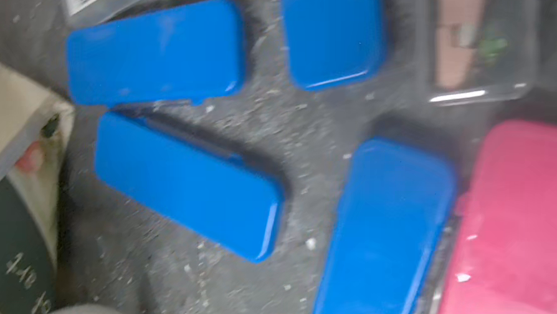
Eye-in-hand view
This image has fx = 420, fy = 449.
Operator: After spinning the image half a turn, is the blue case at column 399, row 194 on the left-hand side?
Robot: Yes.
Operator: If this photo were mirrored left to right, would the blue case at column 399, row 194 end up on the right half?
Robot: No.
